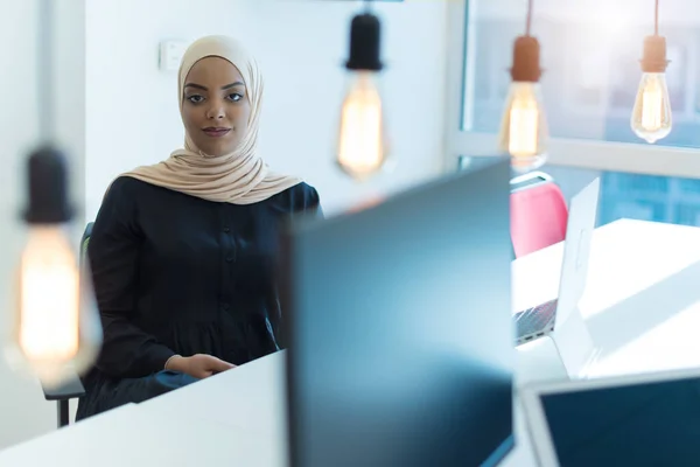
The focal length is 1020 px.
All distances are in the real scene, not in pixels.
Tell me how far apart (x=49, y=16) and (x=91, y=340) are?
0.40 meters

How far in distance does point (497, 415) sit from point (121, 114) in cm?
210

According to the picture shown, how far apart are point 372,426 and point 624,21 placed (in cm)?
354

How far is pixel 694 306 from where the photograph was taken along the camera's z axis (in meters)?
2.33

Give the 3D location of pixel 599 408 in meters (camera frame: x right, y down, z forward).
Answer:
(0.23, 0.16, 0.93)

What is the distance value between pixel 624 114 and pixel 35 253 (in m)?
3.51

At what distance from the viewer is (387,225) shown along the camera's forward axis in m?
0.92

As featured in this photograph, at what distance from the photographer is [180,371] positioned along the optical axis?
2117 mm

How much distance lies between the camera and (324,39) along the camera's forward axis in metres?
3.85

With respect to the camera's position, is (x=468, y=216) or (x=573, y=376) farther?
(x=573, y=376)

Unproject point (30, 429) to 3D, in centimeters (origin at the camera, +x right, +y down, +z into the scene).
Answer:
(-94, 58, 301)

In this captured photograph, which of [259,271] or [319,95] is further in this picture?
[319,95]

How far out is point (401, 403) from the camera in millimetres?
964

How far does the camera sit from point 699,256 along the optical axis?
283 centimetres

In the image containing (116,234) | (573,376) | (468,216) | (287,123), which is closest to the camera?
(468,216)

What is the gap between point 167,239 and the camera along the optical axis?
227 cm

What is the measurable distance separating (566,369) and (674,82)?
2496 mm

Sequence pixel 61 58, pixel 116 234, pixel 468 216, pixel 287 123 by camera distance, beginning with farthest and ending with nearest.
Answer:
pixel 287 123, pixel 61 58, pixel 116 234, pixel 468 216

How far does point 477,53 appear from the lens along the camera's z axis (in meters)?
4.57

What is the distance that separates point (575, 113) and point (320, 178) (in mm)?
1159

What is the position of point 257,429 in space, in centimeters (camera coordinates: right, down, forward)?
(-15, 31, 160)

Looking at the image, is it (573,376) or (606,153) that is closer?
(573,376)

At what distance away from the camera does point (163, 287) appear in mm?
2271
